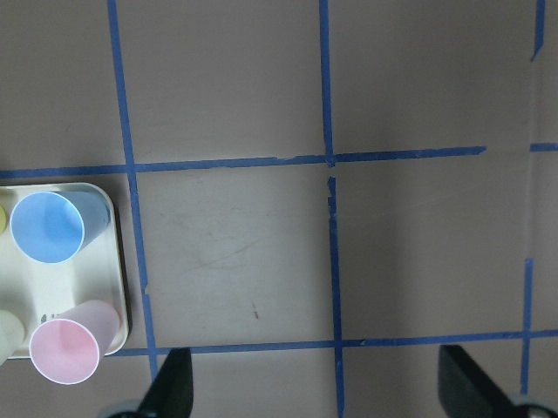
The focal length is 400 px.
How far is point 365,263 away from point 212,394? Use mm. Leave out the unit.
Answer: 266
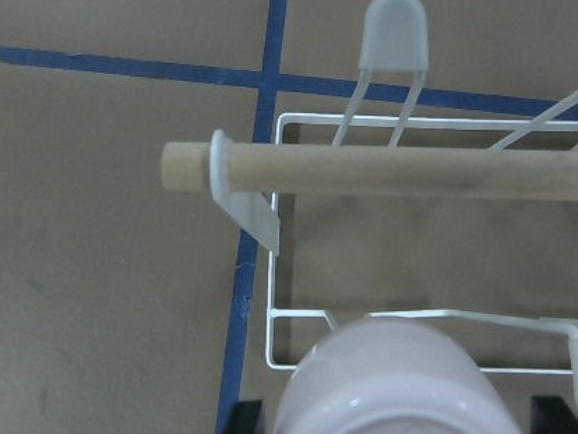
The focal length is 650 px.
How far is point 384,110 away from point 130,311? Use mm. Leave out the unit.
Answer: 171
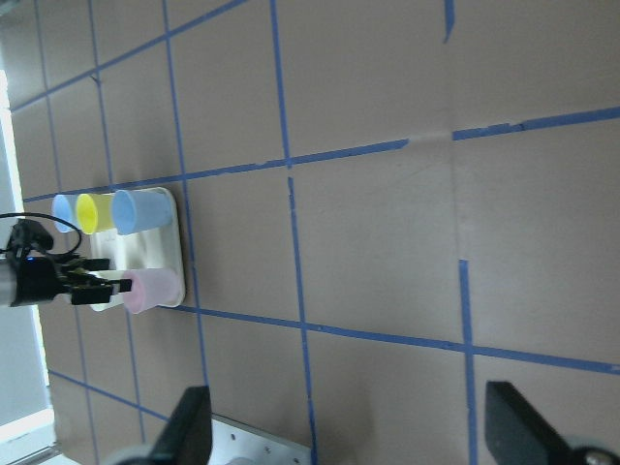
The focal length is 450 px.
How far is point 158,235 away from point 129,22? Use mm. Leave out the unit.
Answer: 393
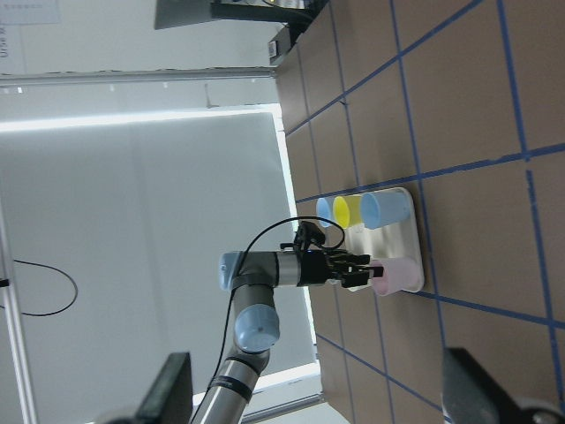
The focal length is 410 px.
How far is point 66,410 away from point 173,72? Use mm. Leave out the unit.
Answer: 1299
